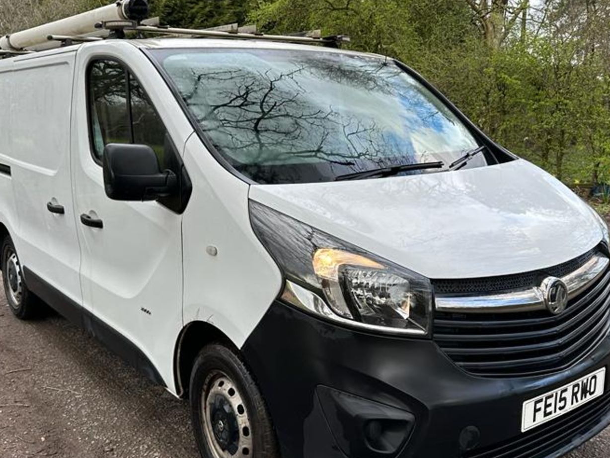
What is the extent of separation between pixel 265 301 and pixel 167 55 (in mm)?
1453

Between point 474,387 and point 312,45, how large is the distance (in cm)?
250

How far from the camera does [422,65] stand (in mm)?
10055

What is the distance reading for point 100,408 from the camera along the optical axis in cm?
361

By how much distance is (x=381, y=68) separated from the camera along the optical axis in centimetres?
382

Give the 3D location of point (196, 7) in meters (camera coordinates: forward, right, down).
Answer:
(18.98, -3.21, -6.53)

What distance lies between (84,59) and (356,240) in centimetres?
214

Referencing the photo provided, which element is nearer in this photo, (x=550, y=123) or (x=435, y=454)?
(x=435, y=454)

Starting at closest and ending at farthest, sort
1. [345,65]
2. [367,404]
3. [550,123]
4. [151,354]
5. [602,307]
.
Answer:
[367,404], [602,307], [151,354], [345,65], [550,123]

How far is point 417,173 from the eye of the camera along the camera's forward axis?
2.80m

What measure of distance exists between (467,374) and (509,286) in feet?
1.12

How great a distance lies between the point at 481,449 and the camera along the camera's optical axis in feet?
7.19

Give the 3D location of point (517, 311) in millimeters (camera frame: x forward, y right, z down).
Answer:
(2209, 739, 288)

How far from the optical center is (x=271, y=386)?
231cm

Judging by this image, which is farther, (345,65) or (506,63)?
(506,63)

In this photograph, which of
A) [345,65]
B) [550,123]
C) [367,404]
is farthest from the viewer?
[550,123]

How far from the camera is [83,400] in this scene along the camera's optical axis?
3.72m

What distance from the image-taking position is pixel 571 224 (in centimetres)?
264

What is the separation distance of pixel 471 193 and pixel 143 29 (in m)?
2.04

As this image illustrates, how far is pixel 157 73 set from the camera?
2962mm

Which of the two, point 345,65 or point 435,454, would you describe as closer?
point 435,454

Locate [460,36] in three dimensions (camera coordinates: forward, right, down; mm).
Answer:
(12313, 2976, -3681)

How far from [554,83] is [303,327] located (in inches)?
304
